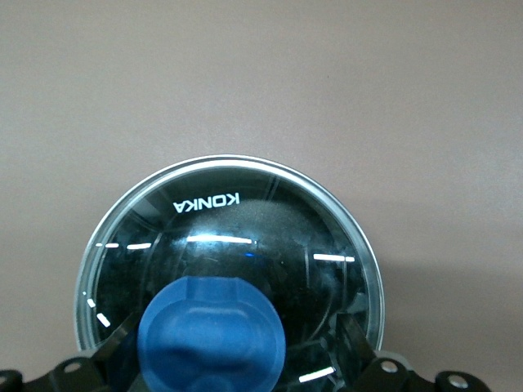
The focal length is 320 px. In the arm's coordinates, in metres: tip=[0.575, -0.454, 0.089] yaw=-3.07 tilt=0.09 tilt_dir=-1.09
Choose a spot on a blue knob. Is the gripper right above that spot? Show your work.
Blue knob: at (211, 335)
Where the gripper would land: (244, 319)
Gap right in the picture ≈ -0.009 m
Gap up in the picture ≈ 0.008 m (measured in the arm's xy plane; from this camera angle, the point appears below the landing spot)
Picture right, in the arm's axes = (cos(yaw), sin(yaw)) = (cos(-3.07), sin(-3.07)) = (-0.997, -0.072)
Picture up, in the arm's axes = (-sin(yaw), cos(yaw)) = (0.072, -0.997)
Move = gap right × picture right + gap up × picture up = -0.009 × (-0.997, -0.072) + 0.008 × (0.072, -0.997) = (0.010, -0.007) m
Target = tip + move = (0.575, -0.454) + (0.010, -0.007) = (0.585, -0.461) m
Length of the move = √(0.010² + (-0.007)²) = 0.012 m
Lined up (within 0.02 m)? 0.012 < 0.02, so yes
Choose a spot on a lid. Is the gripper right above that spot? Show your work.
Lid: at (248, 218)
Where the gripper would land: (244, 319)
Gap right in the picture ≈ 0.001 m
Gap up in the picture ≈ 0.051 m
Picture right, in the arm's axes = (cos(yaw), sin(yaw)) = (cos(-3.07), sin(-3.07)) = (-0.997, -0.072)
Picture up, in the arm's axes = (-sin(yaw), cos(yaw)) = (0.072, -0.997)
Move = gap right × picture right + gap up × picture up = 0.001 × (-0.997, -0.072) + 0.051 × (0.072, -0.997) = (0.003, -0.051) m
Target = tip + move = (0.575, -0.454) + (0.003, -0.051) = (0.578, -0.505) m
Length of the move = √(0.003² + (-0.051)²) = 0.051 m
Lined up (within 0.02 m)? 0.051 ≥ 0.02, so no
